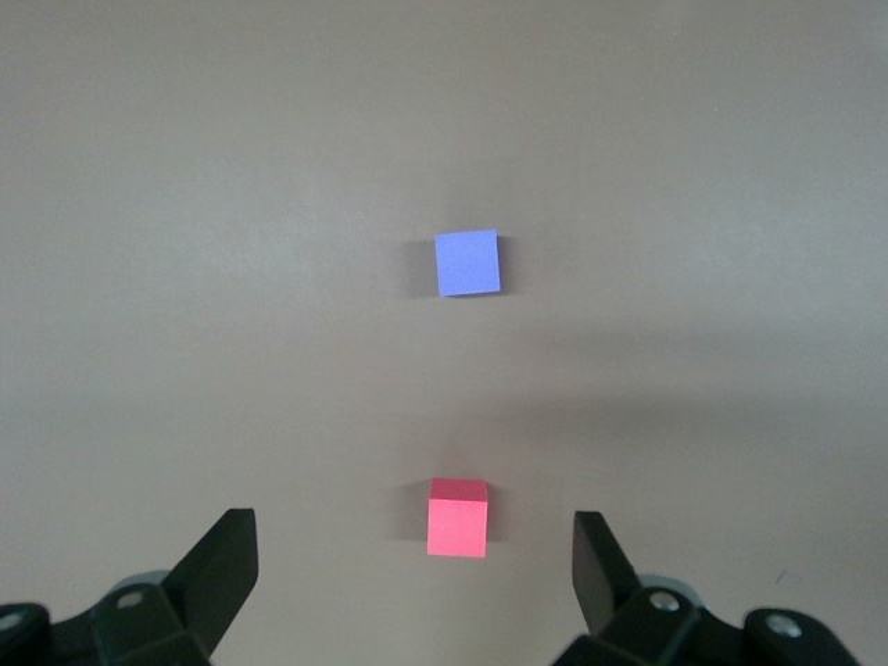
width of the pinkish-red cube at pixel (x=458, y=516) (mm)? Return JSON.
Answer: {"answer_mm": 62}
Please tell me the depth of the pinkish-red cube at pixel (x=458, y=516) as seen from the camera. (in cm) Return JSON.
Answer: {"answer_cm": 55.7}
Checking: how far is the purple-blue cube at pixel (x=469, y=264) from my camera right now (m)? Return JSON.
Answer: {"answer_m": 0.530}
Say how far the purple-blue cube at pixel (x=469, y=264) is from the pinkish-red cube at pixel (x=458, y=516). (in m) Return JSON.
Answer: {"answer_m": 0.260}
